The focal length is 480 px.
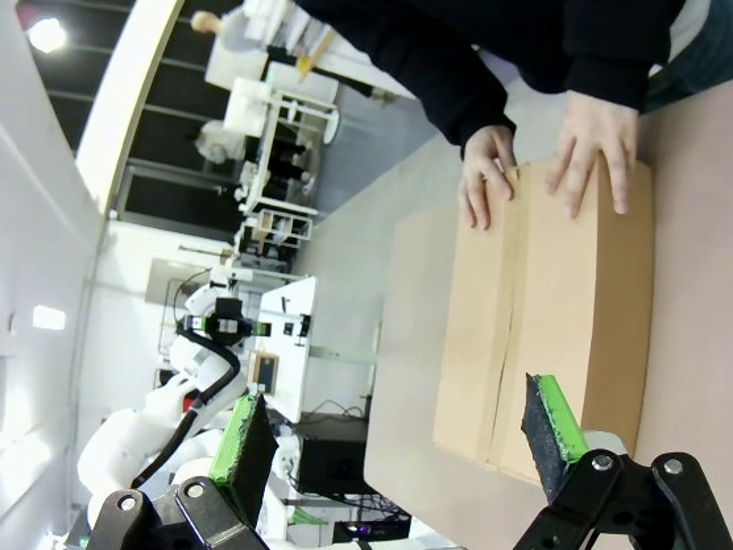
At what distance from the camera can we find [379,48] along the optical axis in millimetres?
624

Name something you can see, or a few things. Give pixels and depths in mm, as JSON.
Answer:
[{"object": "box", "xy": [541, 330], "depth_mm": 460}]

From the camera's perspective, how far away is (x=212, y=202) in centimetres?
486.8

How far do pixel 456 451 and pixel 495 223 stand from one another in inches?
11.08

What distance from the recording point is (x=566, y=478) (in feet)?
0.322

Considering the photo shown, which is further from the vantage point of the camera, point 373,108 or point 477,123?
point 373,108

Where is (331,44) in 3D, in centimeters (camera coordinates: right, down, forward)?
(-18.6, -120.5, 231.6)

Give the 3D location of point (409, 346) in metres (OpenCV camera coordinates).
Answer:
(0.084, 0.140, 0.938)

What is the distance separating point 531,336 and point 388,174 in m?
2.986

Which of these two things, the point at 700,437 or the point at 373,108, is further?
the point at 373,108

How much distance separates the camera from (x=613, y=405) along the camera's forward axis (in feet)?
1.346

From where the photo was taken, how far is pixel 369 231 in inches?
138.92

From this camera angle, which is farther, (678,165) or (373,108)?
(373,108)

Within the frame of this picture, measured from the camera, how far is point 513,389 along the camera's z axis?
0.482m

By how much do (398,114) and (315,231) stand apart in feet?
6.031

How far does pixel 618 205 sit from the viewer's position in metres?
0.410

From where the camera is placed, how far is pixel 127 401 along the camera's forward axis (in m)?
4.596

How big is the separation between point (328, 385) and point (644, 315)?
3417 mm
